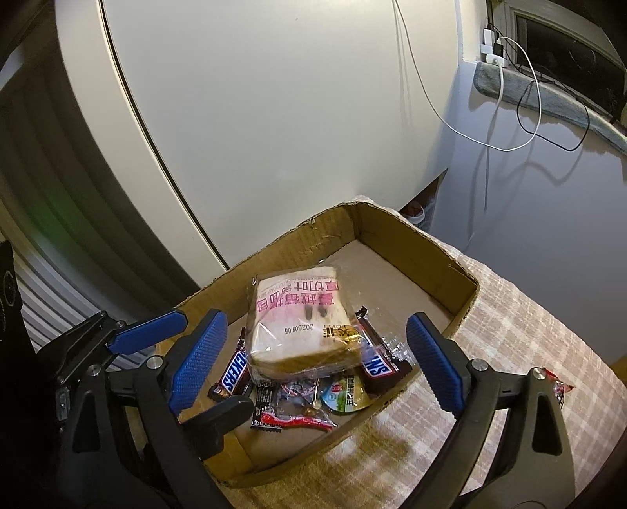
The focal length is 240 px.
Need the farther of the point at (191, 160) and the point at (193, 60) from the camera. Answer: The point at (191, 160).
What's the range from the camera to the point at (378, 79) (cm)? Answer: 26.8cm.
Is the point at (373, 340) in front of the point at (452, 119), as seen from the camera? Yes or no? Answer: Yes.
How much distance separates the camera from the point at (181, 128) (cm)? Answer: 16.4cm.
How far does the camera sit from the point at (434, 233) (cm)? Answer: 79.0cm.
distance the point at (434, 233) and the point at (373, 340)
Give it in cm. Answer: 72.7cm.
